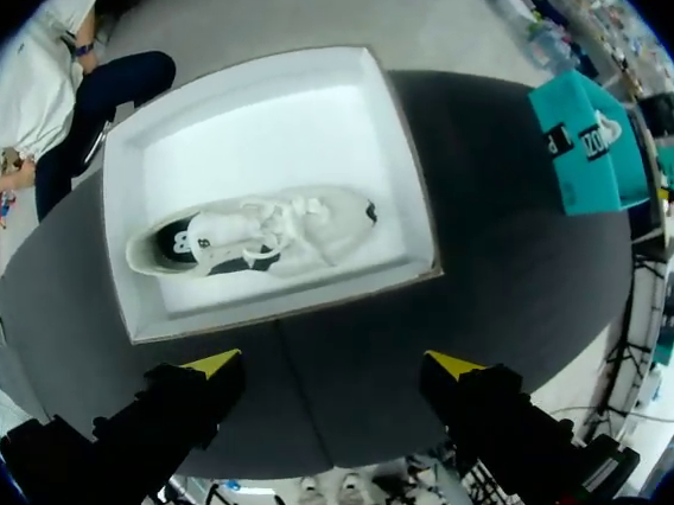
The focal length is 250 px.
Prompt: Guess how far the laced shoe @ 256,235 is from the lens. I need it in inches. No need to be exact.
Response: 9in

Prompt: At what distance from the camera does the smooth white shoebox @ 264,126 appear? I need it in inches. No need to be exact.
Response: 12in

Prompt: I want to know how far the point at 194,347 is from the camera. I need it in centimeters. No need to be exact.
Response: 32cm

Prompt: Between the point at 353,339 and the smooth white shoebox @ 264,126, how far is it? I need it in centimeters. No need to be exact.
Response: 33cm

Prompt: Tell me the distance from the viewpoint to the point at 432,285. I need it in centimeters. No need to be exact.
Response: 35cm

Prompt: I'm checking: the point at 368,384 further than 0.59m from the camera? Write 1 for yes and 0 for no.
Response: 0

